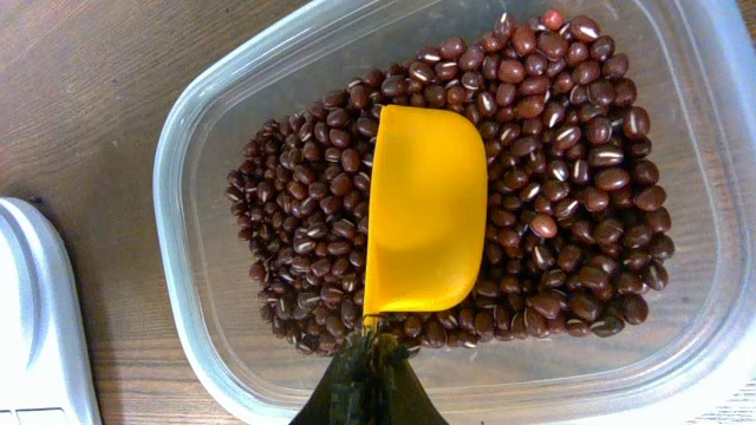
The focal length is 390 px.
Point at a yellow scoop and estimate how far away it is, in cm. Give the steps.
Position in the image: (429, 195)
Opposite edges: (422, 310), (433, 110)
Apparent size = √((433 − 422)² + (310 − 110)²) = 200 px
Real size ≈ 5.6 cm
Depth = focal length × real size / apparent size = 390 × 5.6 / 200 = 10.9 cm
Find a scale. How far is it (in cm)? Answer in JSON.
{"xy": [45, 381], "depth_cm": 26.3}
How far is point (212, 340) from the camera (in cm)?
12.9
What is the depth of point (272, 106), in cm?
13.4
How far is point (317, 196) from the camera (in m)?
0.134
